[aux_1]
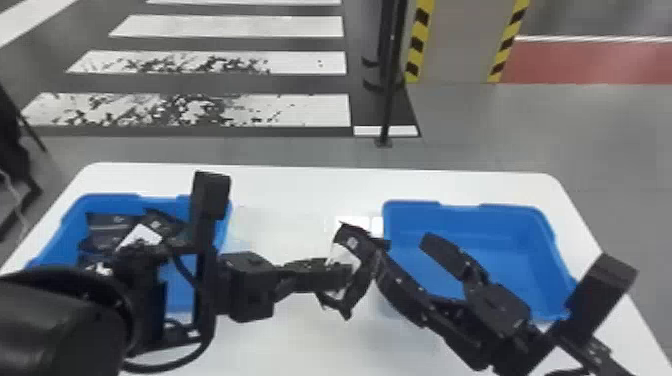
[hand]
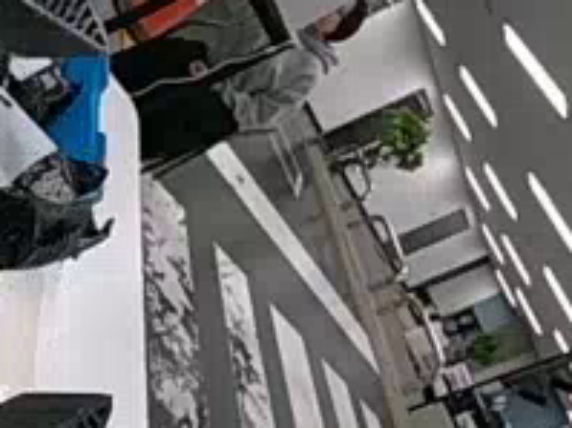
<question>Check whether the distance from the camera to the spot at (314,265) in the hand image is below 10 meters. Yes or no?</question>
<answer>Yes</answer>
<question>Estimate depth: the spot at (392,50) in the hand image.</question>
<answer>8.2 meters</answer>
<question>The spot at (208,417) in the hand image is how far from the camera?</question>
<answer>2.5 meters</answer>
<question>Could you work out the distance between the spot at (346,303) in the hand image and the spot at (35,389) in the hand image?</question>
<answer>6.6 meters</answer>
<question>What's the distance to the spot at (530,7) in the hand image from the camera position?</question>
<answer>5.1 meters</answer>
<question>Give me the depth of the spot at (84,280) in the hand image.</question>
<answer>0.6 meters</answer>
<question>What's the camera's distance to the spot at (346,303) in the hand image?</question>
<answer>7.0 meters</answer>
